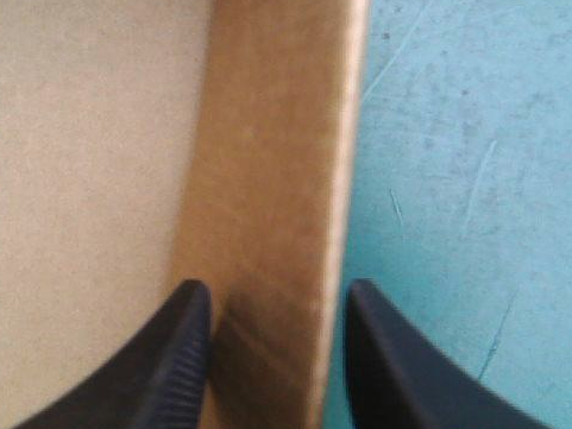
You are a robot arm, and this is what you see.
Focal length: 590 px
Operator: Does the end effector need a leftward or rightward shift to align with the board at pixel (x=519, y=149)?
Robot: Right
Operator: Identify whether the end effector should move up or down in the wrist image to point at the board at pixel (x=519, y=149).
Robot: Up
Operator: how far in front of the tool tip is the board at pixel (x=519, y=149), along the approach
I need it in inches.
Robot: 3.0 inches
